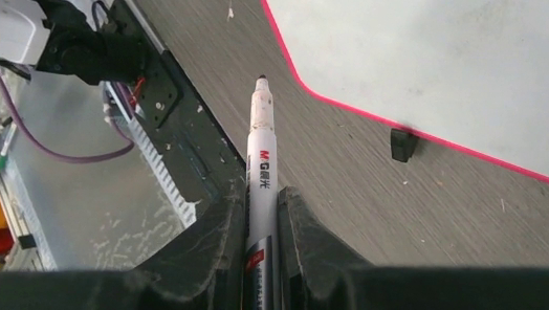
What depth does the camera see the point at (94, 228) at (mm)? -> About 710 millimetres
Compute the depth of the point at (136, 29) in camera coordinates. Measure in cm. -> About 60.3 centimetres
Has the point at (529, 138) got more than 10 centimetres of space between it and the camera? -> Yep
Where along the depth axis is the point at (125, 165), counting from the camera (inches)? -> About 25.5 inches
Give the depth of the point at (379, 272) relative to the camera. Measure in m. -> About 0.035 metres
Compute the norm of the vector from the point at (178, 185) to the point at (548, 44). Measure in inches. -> About 17.6 inches
